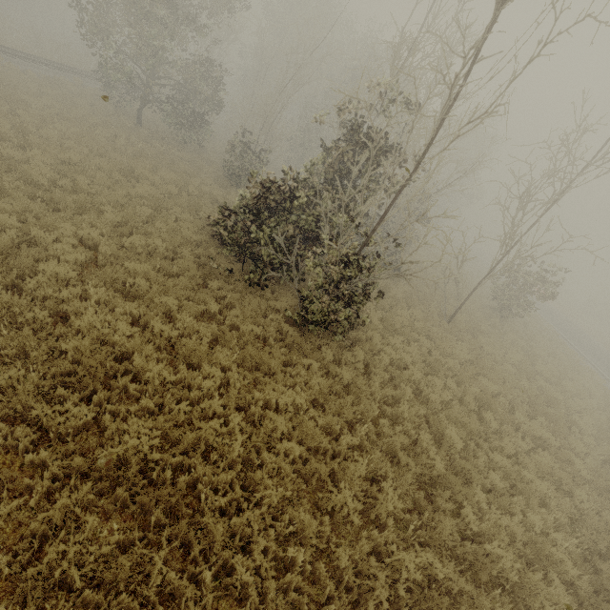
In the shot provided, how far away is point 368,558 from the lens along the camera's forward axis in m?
4.62

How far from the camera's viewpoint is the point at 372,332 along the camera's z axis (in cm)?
1065

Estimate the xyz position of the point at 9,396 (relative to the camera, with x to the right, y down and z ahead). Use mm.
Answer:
(-4230, 1301, 4359)

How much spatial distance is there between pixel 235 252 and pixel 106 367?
19.4 ft

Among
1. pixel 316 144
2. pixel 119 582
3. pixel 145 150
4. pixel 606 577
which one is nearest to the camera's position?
pixel 119 582

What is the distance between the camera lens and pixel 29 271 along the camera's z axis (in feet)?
21.7

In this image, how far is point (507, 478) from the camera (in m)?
7.78

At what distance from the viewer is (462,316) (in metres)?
17.4

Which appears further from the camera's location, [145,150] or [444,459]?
[145,150]

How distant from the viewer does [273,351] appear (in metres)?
7.57

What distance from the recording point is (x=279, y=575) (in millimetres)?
4375

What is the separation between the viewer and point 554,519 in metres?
7.60

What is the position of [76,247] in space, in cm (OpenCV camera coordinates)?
(-612, -154, 817)

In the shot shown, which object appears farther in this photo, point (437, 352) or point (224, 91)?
point (224, 91)

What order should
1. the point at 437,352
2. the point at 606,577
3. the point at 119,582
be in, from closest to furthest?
the point at 119,582 → the point at 606,577 → the point at 437,352

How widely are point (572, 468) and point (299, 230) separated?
11.4 m

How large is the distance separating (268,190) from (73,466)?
6967 millimetres

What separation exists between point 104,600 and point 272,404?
12.3 feet

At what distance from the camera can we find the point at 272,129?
917 inches

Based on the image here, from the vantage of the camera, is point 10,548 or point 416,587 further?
point 416,587

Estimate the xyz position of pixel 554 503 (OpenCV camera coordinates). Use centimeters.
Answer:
(622, 496, 761)

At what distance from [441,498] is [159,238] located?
10322 millimetres
